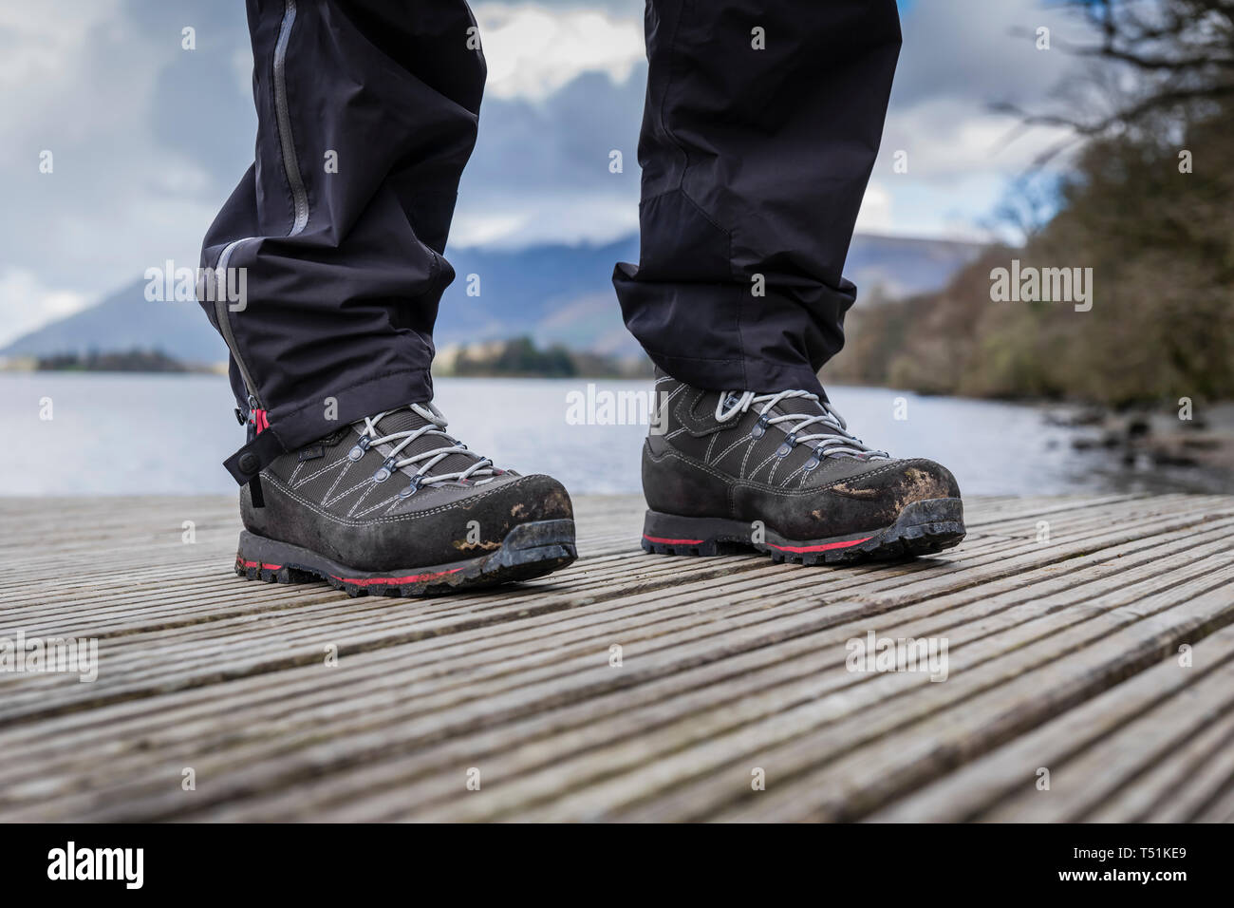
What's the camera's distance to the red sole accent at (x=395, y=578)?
The red sole accent at (x=395, y=578) has a depth from the camera of 1.3 meters.
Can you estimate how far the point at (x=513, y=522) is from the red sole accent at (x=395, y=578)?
The vector from the red sole accent at (x=395, y=578) to the point at (x=513, y=522) has a length of 0.1 meters.
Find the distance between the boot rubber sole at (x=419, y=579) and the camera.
The camera sees the boot rubber sole at (x=419, y=579) at a depth of 1.2 meters.
